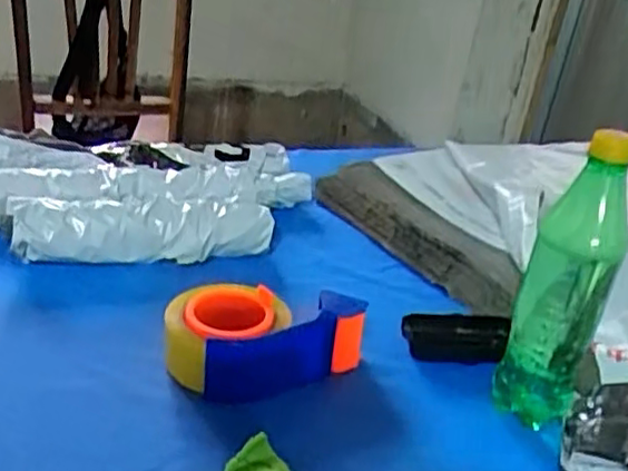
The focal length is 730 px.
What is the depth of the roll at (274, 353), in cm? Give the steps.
Opposite edges: (164, 337), (362, 337)
Real size: about 16.6 cm
Size in pixels = 362 - 164 = 198 px
Depth = focal length * real size / size in pixels = 730 * 16.6 / 198 = 61.2 cm
